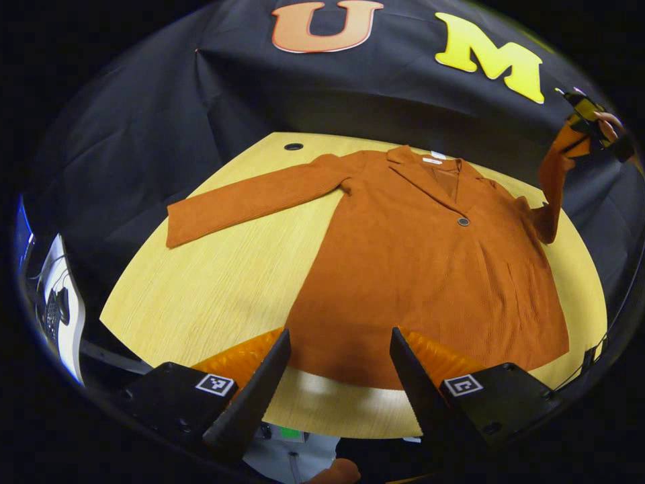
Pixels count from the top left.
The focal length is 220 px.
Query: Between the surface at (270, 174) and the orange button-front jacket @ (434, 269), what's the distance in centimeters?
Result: 37.2 cm
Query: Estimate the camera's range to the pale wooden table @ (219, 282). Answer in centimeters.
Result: 25.0 cm
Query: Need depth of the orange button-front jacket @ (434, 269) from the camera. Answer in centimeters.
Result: 26.0 cm
